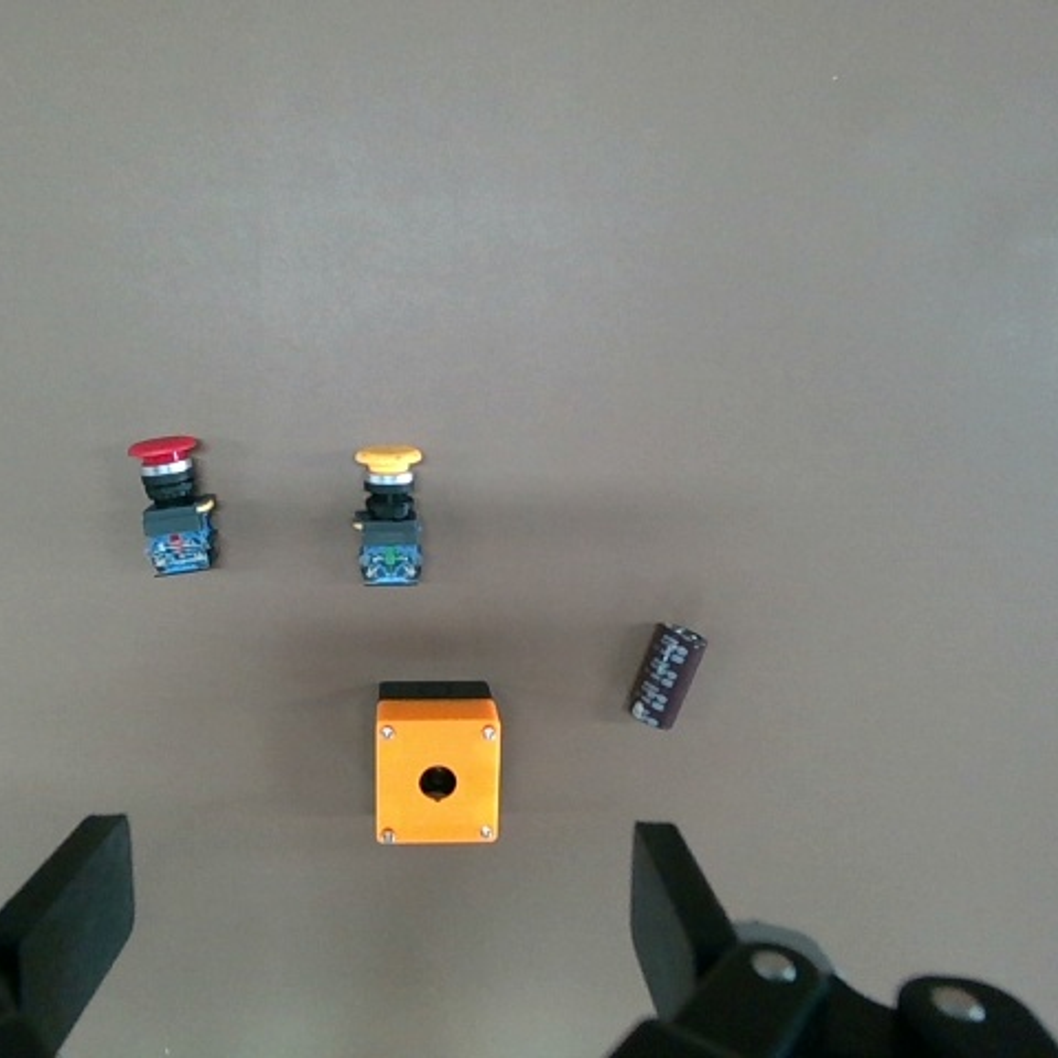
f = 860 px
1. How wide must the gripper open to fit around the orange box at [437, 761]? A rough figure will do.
7 centimeters.
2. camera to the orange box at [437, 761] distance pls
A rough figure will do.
49 centimeters.
